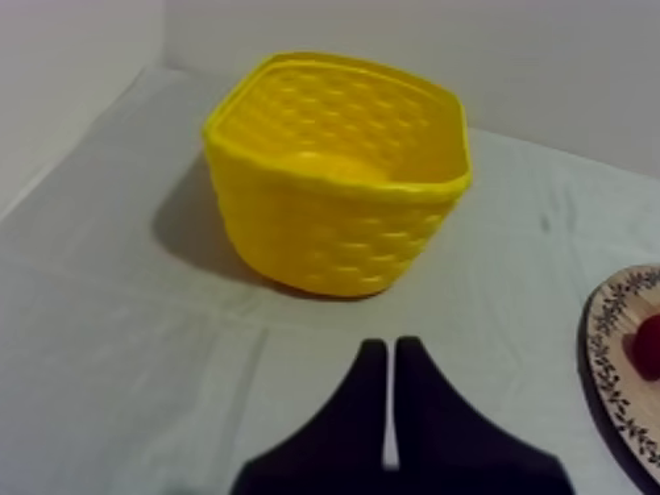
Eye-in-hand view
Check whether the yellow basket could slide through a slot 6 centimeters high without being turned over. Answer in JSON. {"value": false}
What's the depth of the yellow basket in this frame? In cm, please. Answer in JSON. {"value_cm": 49.6}
